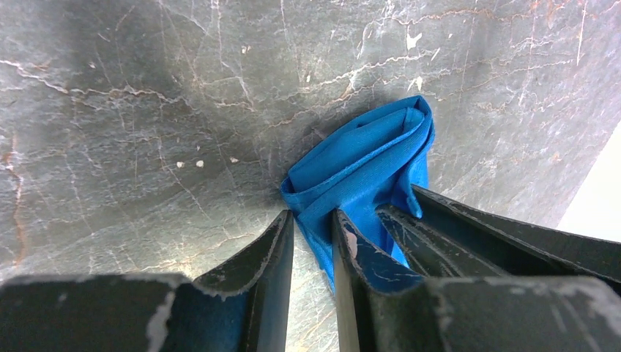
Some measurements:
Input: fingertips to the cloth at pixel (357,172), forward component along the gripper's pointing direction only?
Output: That'd be 0.013 m.
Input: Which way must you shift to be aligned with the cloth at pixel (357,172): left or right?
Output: Right, no doubt.
